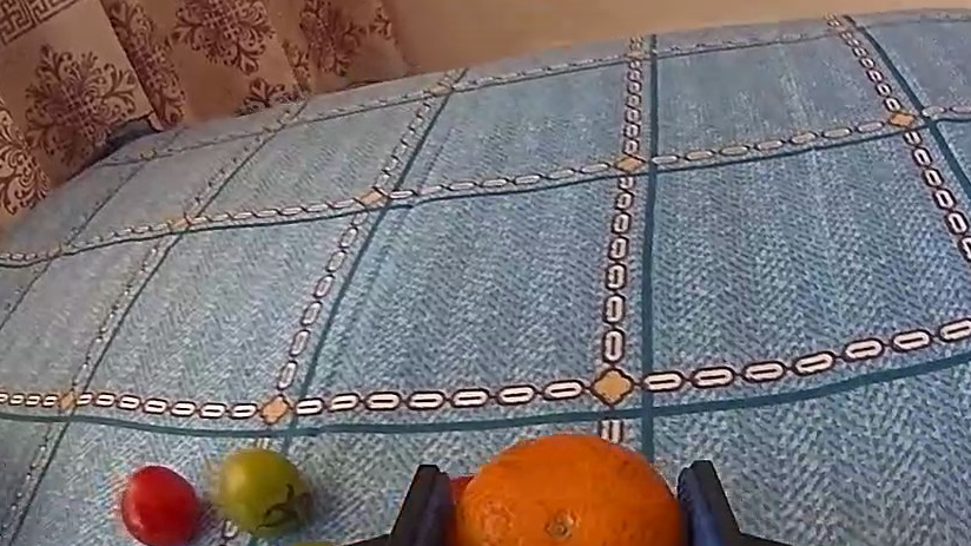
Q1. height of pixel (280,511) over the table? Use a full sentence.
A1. Relative to the table, the height of pixel (280,511) is 1.7 centimetres.

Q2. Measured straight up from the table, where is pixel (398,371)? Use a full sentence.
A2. Measured up from the table, pixel (398,371) is at 0.0 centimetres.

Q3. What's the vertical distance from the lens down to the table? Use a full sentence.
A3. The camera is 17.3 centimetres above the table.

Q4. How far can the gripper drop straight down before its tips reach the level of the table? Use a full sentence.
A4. The fingertips are 6.3 centimetres off the table.

